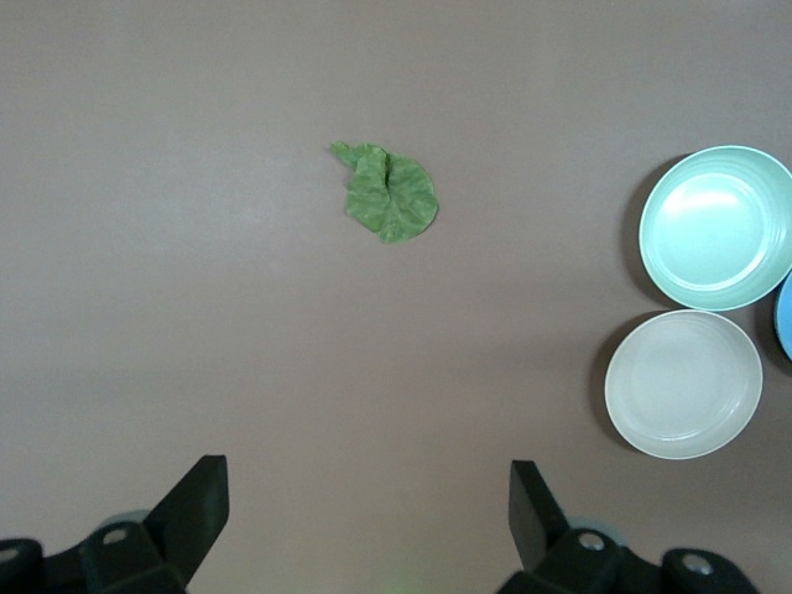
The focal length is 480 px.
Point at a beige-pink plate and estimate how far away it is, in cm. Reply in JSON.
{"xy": [683, 385], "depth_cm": 62.1}
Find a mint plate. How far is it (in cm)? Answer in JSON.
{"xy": [718, 225], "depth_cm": 59.0}
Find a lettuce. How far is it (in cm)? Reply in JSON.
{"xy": [394, 201], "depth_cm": 59.6}
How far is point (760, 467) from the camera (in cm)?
64.1
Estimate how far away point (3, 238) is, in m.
0.613
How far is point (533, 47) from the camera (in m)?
0.570
